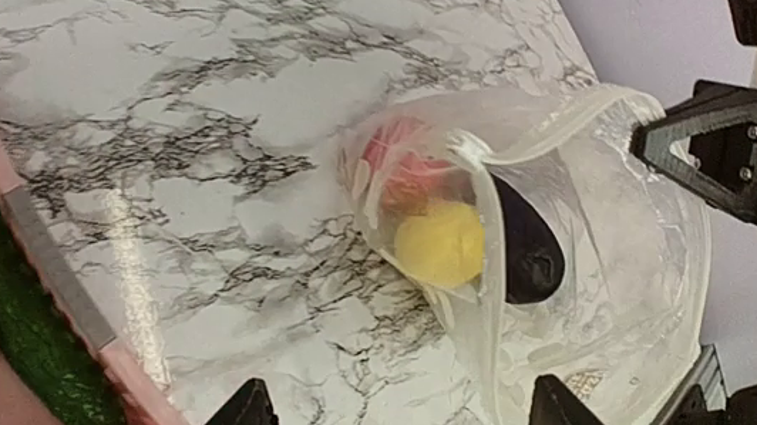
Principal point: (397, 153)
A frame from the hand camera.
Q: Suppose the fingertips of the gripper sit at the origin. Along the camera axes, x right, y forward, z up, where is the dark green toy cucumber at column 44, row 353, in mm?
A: (-172, 82, -44)
